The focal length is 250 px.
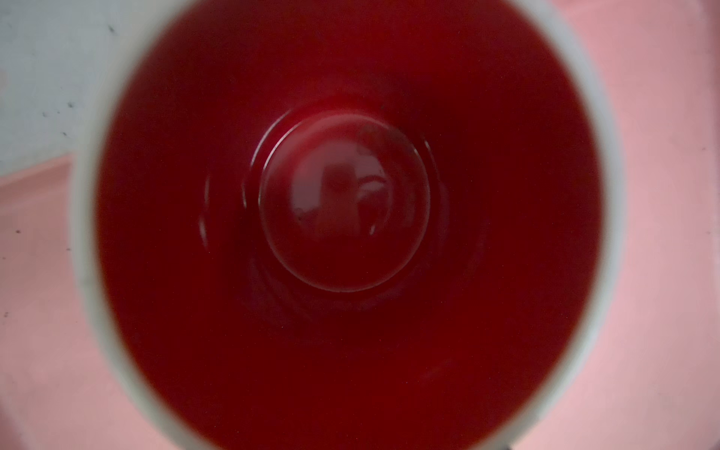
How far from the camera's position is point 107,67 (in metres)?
0.108

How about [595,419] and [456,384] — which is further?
[595,419]

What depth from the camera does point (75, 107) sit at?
0.360 ft

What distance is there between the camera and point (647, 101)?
0.393ft

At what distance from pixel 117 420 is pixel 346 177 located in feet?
0.530

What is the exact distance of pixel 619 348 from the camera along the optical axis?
13.8 centimetres

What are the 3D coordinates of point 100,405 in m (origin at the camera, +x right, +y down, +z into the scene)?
(-0.124, 0.088, 0.125)

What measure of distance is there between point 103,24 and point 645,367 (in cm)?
31.1

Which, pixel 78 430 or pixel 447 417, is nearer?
pixel 447 417

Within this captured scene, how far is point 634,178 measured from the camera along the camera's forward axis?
12.5 cm

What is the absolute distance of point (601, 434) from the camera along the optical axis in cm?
14.6

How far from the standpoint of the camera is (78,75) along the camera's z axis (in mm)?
108

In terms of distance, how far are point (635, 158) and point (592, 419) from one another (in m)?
0.136

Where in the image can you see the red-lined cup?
(342, 202)

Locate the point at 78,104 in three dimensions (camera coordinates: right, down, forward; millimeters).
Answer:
(-118, -46, 110)

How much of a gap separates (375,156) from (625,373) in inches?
7.10

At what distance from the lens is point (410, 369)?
0.067 metres

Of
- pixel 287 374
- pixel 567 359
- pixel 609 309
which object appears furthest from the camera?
pixel 609 309
